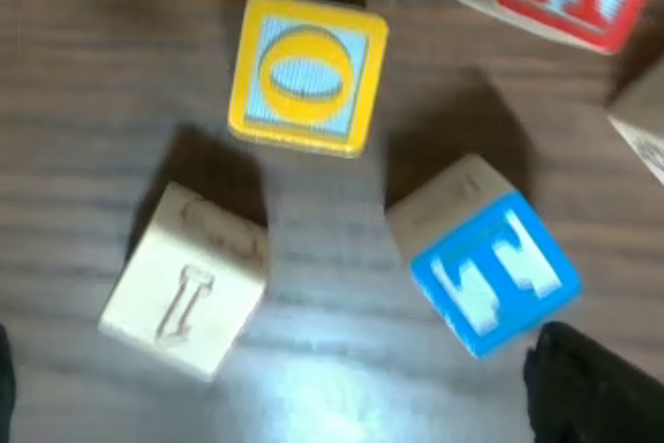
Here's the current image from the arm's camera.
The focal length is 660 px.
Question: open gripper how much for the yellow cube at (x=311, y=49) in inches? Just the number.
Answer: 1.2

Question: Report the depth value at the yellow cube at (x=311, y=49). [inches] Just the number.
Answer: 5.4

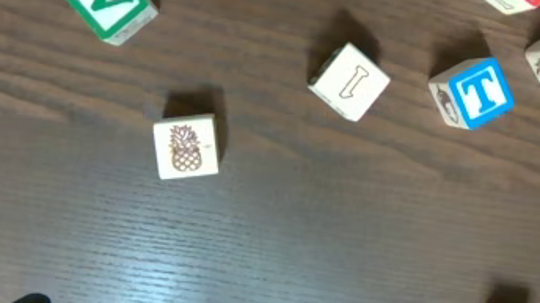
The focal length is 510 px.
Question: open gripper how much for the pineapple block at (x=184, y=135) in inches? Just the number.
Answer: 1.2

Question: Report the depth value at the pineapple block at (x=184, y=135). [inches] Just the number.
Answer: 10.2

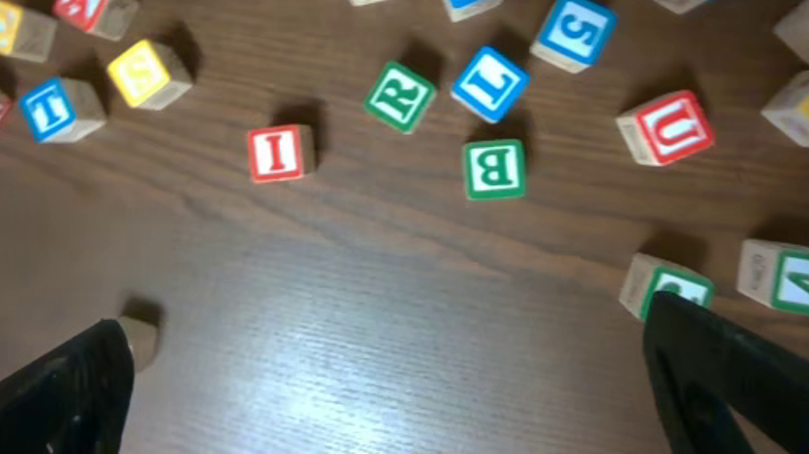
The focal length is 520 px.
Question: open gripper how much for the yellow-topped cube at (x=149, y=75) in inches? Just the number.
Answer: 1.5

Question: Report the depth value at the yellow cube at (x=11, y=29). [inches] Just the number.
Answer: 12.3

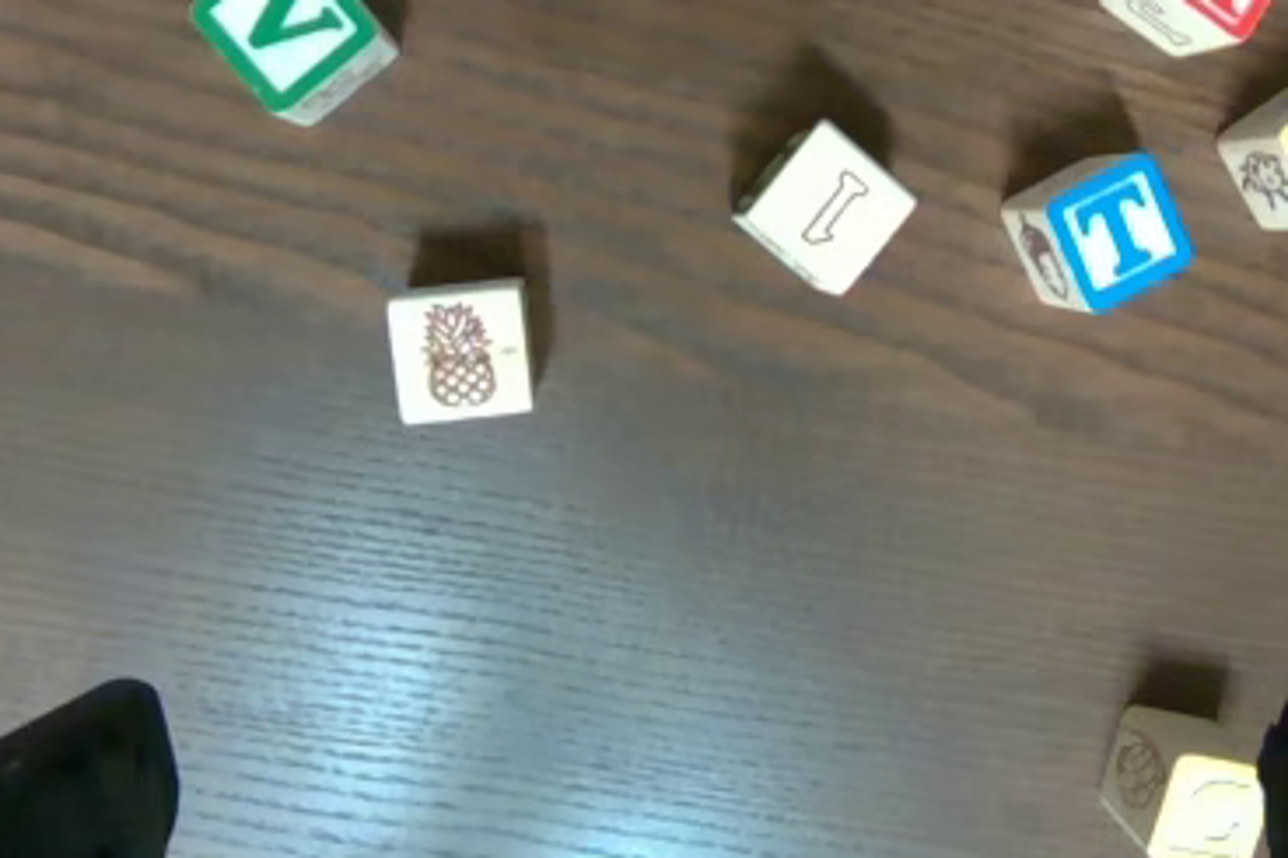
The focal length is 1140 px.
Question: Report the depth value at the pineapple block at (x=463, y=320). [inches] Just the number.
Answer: 10.2

